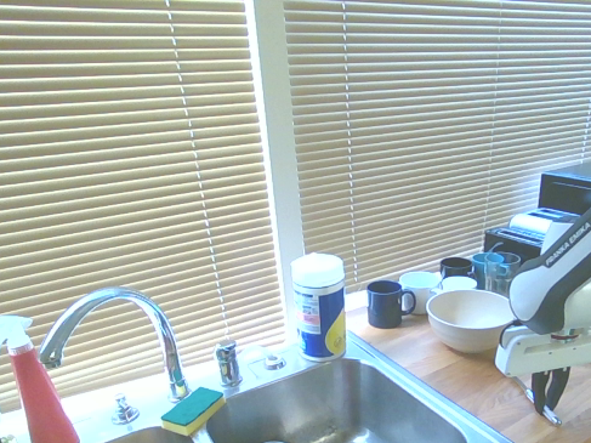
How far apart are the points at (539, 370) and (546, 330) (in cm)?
19.6
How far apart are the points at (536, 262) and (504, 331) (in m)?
0.177
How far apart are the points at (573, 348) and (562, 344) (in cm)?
2.3
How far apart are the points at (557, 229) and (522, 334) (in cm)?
17.0
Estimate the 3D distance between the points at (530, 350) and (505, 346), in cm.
4.3
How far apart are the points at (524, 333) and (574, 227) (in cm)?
25.2
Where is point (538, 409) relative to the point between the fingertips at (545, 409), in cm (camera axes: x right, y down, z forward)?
-2.0, -0.4, -1.8
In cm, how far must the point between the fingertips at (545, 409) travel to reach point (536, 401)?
4.0
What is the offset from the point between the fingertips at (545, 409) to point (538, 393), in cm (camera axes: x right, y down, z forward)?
-2.7, -3.5, -3.4
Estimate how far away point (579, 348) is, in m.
0.785
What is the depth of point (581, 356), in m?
0.792
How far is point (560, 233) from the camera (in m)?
0.690
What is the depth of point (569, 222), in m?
0.686
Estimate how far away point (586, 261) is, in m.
0.532
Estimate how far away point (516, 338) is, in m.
0.752
